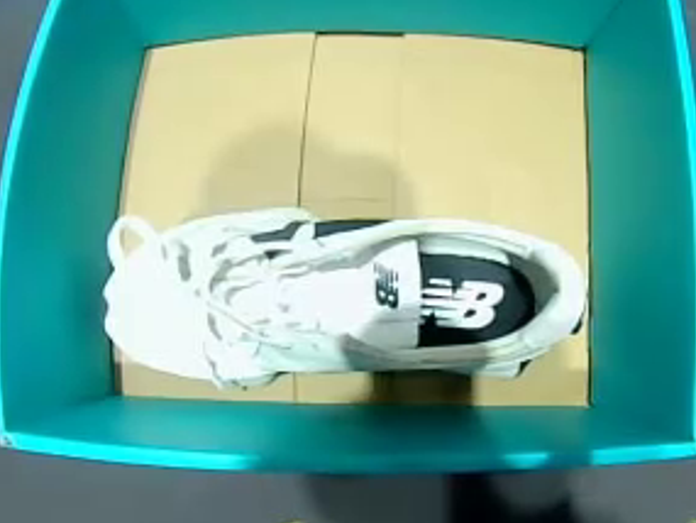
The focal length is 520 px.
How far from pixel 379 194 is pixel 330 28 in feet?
0.457

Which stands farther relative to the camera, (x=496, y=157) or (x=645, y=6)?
(x=496, y=157)

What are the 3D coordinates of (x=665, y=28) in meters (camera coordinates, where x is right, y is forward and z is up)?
(0.169, 0.238, 0.145)

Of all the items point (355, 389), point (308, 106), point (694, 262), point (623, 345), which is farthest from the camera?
point (308, 106)

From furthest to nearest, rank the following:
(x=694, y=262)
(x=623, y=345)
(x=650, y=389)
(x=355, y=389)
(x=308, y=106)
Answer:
1. (x=308, y=106)
2. (x=355, y=389)
3. (x=623, y=345)
4. (x=650, y=389)
5. (x=694, y=262)

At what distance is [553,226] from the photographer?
1.153ft

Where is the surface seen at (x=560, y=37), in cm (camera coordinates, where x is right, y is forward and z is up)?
(15.2, 35.6, 18.1)

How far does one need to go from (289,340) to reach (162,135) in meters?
0.218

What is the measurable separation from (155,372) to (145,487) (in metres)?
0.089

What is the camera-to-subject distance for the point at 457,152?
1.190ft

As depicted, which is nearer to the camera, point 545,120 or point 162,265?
point 162,265

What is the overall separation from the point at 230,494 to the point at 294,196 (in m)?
0.215

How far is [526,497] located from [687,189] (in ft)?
0.801

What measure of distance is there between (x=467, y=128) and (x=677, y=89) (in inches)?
6.33

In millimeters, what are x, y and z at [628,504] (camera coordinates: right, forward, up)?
(211, 323, -186)

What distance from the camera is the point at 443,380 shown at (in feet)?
1.114

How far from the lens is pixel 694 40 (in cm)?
37.4

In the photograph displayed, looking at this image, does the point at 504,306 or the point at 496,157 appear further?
the point at 496,157

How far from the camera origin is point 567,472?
330 mm

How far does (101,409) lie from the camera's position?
301mm

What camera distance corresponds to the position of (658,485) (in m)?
0.323

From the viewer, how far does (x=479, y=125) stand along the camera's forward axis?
0.364m

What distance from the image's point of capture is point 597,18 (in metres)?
0.321
